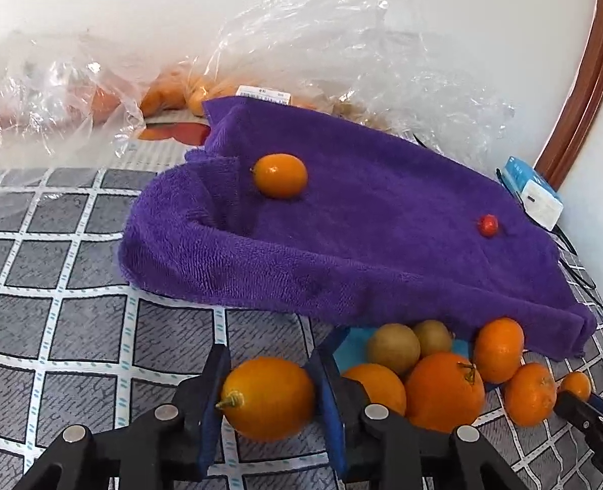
more remote of point (348, 329) and point (416, 424) = point (348, 329)
spatial distance point (324, 89) to point (442, 208) = 19.6 cm
point-to-point distance point (508, 227)–point (416, 424) = 28.5 cm
camera range to point (508, 227) = 30.2 cm
point (476, 326) to point (348, 329) dist = 8.2 cm
point (369, 153) camera distance = 30.1 cm
point (442, 208) camera depth = 29.0 cm
depth reading for point (324, 89) = 34.7 cm
